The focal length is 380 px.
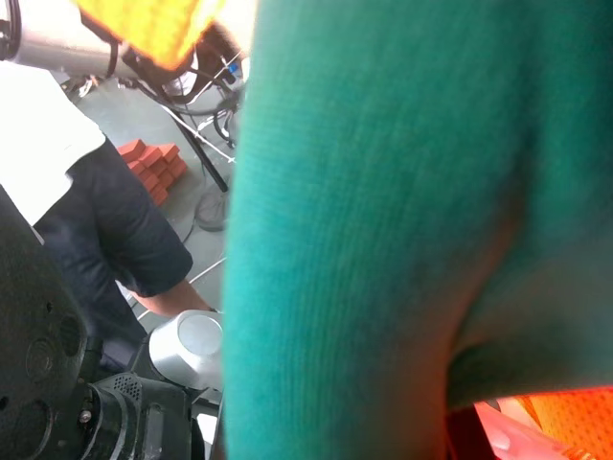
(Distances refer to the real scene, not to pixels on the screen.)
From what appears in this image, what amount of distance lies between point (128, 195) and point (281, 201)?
0.775m

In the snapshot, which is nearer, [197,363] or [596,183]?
[596,183]

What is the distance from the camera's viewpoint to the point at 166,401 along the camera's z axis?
330 mm

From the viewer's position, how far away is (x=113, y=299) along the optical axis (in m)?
0.683

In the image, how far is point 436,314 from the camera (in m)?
0.056

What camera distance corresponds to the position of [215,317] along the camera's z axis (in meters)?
0.413

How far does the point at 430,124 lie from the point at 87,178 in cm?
73.7

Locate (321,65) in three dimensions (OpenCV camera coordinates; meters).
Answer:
(0.002, -0.020, 0.046)

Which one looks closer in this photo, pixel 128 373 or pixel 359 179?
pixel 359 179

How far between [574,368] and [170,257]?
895 mm

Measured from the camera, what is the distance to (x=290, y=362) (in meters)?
0.052

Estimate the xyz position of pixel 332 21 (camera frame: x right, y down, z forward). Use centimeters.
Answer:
(0.4, -2.5, 4.5)

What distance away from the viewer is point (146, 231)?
0.803 m

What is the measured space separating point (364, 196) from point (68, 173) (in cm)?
71.6

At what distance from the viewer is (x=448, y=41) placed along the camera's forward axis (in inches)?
1.76

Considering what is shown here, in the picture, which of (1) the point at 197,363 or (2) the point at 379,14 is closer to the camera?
(2) the point at 379,14

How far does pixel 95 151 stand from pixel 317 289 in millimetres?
750

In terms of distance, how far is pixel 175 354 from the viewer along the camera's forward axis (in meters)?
0.376

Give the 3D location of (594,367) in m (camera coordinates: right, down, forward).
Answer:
(0.051, 0.024, 0.065)

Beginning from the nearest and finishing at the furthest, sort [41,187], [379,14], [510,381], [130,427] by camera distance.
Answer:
[379,14]
[510,381]
[130,427]
[41,187]

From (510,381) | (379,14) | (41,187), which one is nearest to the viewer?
(379,14)

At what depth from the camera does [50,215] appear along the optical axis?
60.4 centimetres
